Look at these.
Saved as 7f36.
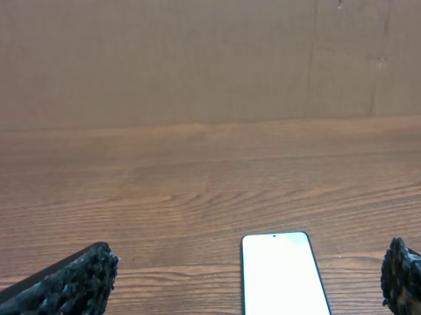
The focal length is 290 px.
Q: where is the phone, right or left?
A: right
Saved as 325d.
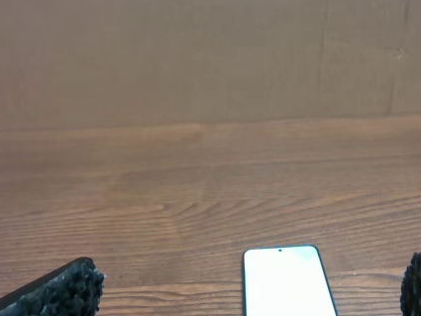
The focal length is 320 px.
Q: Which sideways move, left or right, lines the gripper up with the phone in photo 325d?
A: right
